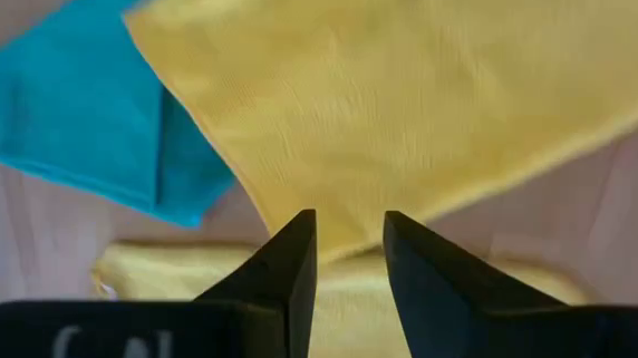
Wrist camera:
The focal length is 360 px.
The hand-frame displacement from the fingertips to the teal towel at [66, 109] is 7.5 in left, 0.2 in up and 6.6 in forward.
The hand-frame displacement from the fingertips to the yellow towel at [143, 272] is 5.7 in left, 4.9 in down and 5.8 in forward.
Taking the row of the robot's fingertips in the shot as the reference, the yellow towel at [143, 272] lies below it.
